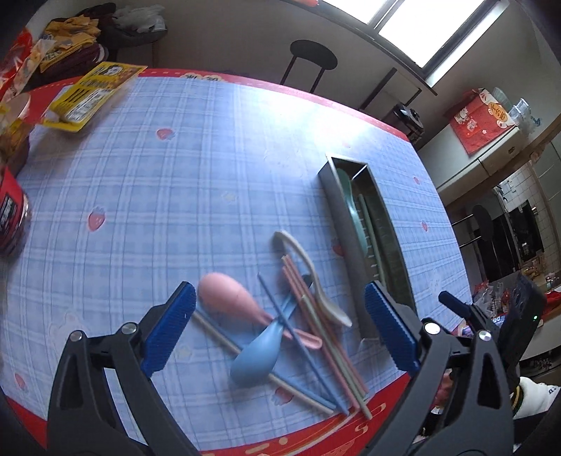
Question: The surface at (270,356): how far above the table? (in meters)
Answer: 0.029 m.

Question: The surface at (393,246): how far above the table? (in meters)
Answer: 0.031 m.

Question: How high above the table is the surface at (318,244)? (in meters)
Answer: 0.000 m.

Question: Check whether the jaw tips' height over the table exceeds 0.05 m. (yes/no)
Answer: Yes.

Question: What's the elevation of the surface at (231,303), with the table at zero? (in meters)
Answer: 0.017 m.

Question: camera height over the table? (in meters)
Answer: 0.229 m.

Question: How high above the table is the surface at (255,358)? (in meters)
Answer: 0.030 m.

